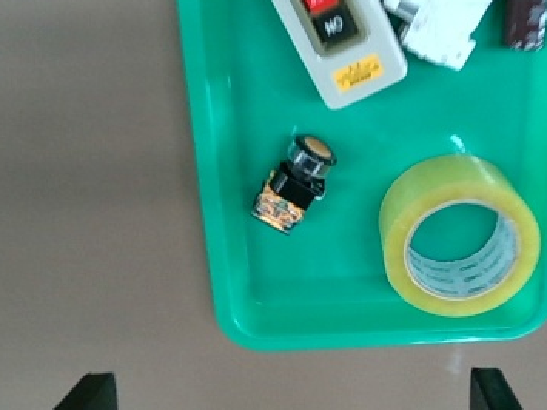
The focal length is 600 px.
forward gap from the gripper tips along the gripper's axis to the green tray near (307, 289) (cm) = 31.5
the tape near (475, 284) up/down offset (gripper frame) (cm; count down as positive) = 5.8
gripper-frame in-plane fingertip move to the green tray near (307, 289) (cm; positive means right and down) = -1.2, 7.3
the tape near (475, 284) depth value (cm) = 44.6
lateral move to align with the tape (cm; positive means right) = 11.5
